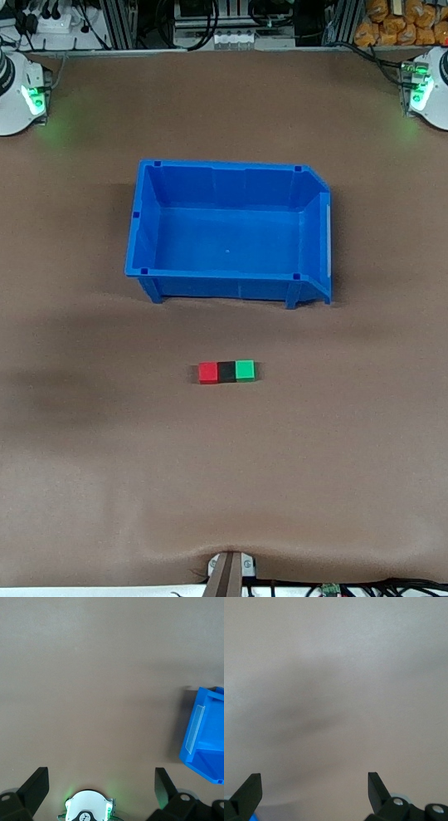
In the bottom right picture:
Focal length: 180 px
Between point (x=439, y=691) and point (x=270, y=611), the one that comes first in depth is point (x=270, y=611).
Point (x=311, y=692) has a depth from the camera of 39.7 centimetres.
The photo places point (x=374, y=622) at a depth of 36.3 centimetres.
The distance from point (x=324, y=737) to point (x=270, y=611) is 29.0 centimetres.
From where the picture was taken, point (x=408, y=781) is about 46.8 centimetres away.
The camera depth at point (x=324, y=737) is 42.7 centimetres.
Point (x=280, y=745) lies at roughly 42.9 centimetres from the camera.
